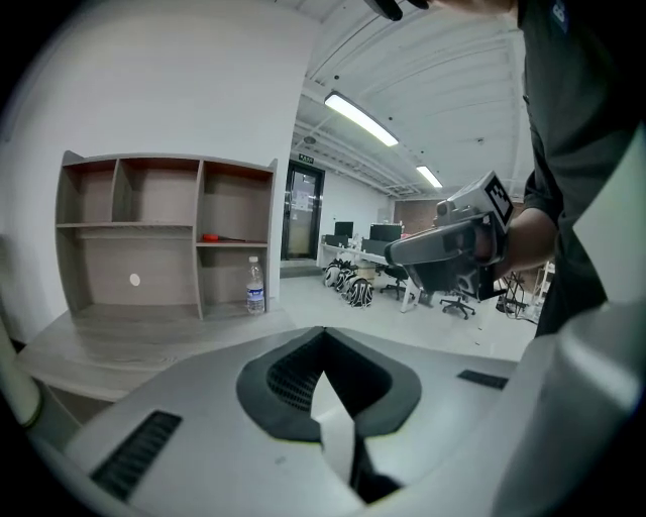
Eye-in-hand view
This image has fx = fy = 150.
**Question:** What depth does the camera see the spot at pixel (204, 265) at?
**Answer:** about 1.7 feet

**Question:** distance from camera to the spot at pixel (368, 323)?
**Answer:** about 6.1 feet

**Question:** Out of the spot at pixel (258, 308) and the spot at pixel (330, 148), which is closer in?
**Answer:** the spot at pixel (258, 308)

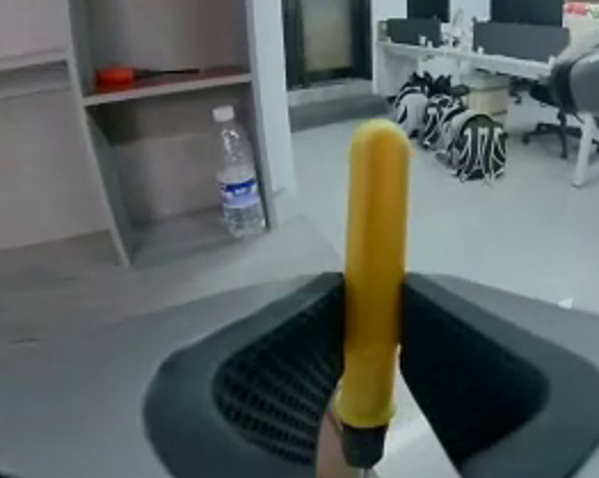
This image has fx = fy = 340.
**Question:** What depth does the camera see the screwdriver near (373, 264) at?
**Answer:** about 0.3 feet

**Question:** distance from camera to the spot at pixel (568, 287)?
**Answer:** about 4.3 feet

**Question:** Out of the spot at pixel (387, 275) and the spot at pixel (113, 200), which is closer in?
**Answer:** the spot at pixel (387, 275)

